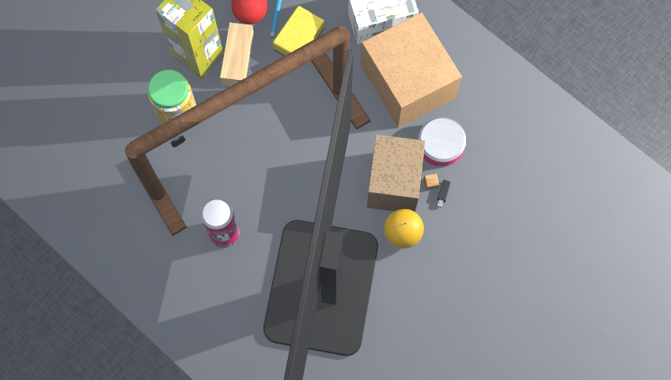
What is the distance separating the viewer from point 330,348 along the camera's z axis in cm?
175.7

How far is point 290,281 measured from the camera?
5.877 ft

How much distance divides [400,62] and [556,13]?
1213mm

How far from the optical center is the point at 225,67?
6.187 feet

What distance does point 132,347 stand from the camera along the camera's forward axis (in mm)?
2609

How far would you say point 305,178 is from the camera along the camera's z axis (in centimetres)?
185.8

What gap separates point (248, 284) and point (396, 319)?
0.262 meters

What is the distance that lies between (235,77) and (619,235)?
74.0 cm

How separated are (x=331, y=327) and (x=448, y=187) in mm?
324

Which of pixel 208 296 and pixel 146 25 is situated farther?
pixel 146 25

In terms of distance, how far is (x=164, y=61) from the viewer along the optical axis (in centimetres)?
192.5

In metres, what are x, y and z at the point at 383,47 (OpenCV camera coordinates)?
(0.084, -0.252, 1.825)

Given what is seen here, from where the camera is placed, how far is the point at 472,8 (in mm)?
2892

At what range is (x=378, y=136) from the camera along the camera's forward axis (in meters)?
1.780

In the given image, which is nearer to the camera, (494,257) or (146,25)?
(494,257)

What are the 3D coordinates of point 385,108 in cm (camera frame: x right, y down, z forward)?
(9.2, -15.0, 189.8)

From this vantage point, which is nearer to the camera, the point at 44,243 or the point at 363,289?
the point at 363,289
